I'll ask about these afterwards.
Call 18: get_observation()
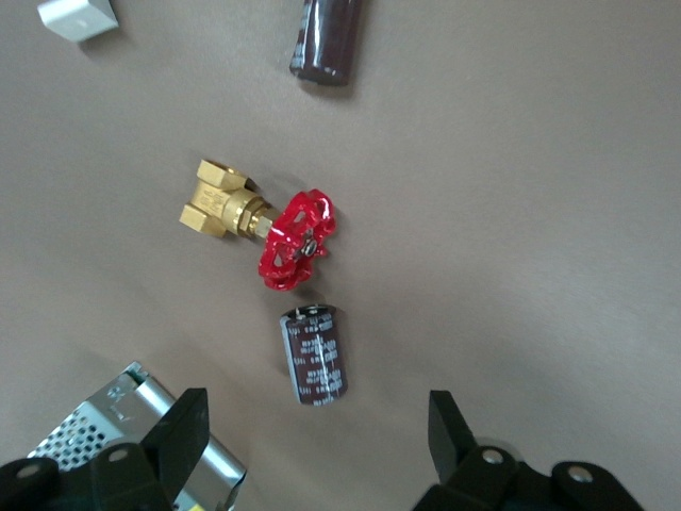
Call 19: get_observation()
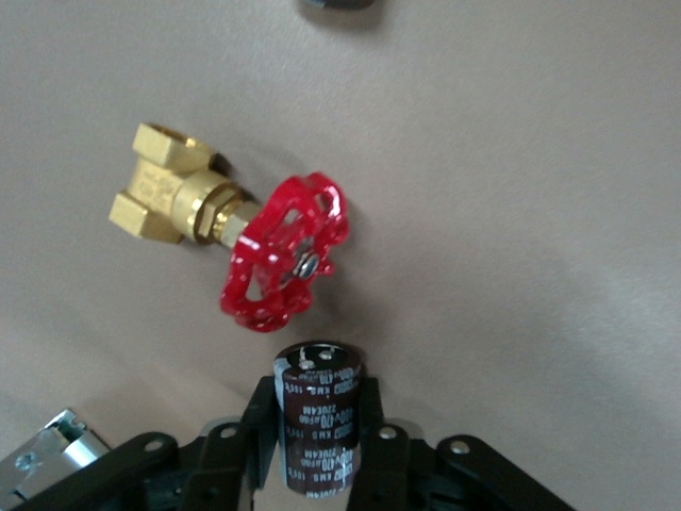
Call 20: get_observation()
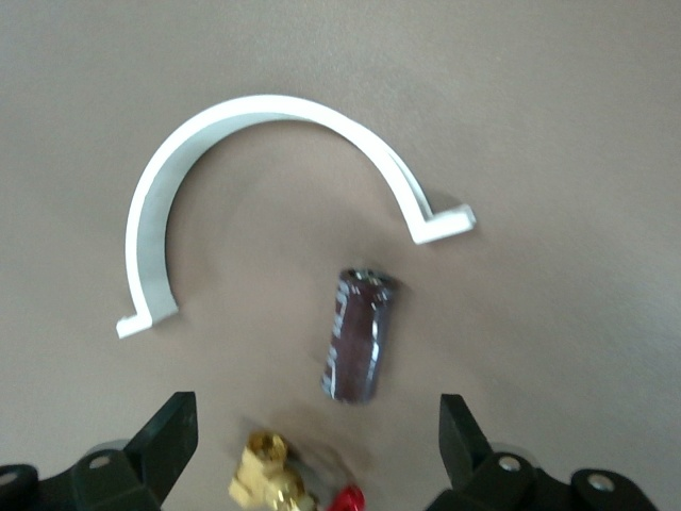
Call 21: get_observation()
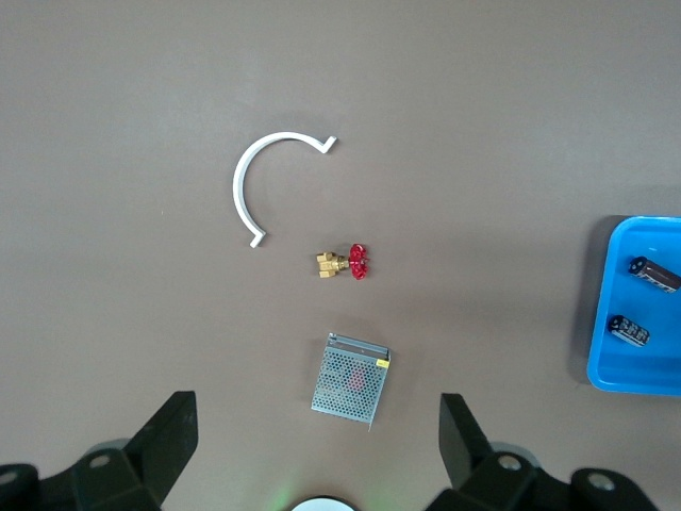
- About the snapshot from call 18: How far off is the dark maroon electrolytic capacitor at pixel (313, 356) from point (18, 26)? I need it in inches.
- approximately 9.1 inches
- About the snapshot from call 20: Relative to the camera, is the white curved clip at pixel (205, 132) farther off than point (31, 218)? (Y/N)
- N
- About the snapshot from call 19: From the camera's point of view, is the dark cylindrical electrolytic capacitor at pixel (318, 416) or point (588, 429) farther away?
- point (588, 429)
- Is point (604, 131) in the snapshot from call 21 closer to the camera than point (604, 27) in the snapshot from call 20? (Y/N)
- N
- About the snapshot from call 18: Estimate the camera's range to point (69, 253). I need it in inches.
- approximately 9.3 inches
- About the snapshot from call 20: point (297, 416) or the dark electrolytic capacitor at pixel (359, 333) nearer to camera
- the dark electrolytic capacitor at pixel (359, 333)
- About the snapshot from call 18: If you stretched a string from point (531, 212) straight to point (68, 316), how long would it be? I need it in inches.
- approximately 10.7 inches
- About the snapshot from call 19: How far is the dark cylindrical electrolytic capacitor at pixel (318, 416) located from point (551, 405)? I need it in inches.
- approximately 3.5 inches
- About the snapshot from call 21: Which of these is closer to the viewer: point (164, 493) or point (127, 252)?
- point (164, 493)
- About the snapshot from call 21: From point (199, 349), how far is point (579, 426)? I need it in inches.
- approximately 24.8 inches
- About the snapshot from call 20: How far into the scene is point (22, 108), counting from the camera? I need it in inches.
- approximately 9.7 inches
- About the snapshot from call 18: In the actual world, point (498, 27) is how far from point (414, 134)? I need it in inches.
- approximately 2.6 inches
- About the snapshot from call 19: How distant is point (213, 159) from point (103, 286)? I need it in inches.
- approximately 2.7 inches
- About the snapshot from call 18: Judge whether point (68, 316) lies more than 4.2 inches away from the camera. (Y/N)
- Y
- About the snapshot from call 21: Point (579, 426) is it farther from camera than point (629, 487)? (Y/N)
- Y
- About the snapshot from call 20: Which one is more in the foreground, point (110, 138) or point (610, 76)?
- point (610, 76)
